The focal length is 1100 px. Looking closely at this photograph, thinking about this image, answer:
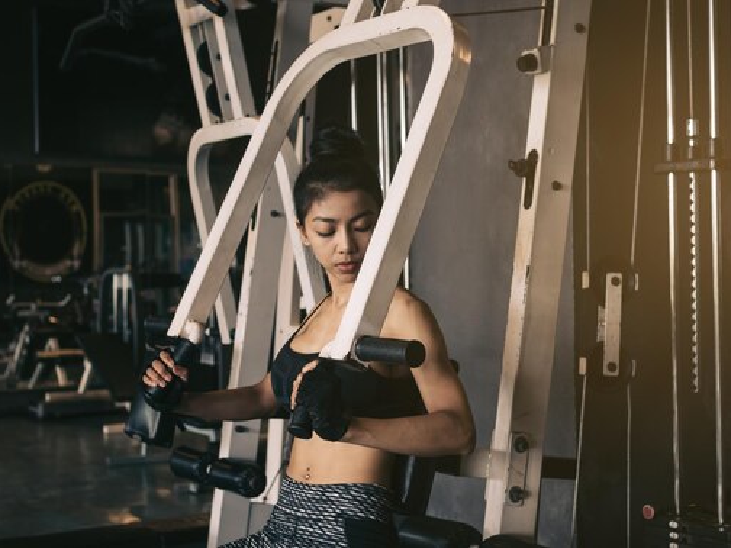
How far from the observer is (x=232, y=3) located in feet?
10.5

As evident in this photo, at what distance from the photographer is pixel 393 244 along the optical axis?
6.28ft

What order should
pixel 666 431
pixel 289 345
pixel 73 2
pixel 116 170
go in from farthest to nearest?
pixel 116 170, pixel 73 2, pixel 666 431, pixel 289 345

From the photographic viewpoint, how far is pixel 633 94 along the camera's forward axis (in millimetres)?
2907

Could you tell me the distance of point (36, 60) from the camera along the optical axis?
23.5ft

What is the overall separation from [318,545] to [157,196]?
9341 mm

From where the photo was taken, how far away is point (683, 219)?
2.80 m

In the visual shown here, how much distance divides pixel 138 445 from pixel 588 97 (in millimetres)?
4722

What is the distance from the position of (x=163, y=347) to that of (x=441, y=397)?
63 cm

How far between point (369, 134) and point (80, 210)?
7.97m

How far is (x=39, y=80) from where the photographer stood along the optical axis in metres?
7.12

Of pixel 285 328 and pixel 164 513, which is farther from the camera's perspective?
pixel 164 513

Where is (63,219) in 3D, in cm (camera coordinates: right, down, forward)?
(-328, -59, 1180)

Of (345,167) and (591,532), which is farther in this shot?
(591,532)

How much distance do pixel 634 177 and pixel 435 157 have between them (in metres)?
1.09

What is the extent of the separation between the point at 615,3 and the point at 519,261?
3.37ft

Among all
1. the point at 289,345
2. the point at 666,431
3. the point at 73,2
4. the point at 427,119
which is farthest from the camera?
the point at 73,2

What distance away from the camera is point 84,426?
7.75 meters

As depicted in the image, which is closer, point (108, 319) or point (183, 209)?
point (108, 319)

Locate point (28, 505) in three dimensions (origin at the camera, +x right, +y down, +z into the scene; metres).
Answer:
(-1.66, 1.14, 5.34)

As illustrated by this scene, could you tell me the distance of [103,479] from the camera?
5981 mm

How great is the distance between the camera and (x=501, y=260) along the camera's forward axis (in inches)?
132

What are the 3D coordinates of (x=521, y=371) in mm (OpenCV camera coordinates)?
(308, 194, 2179)
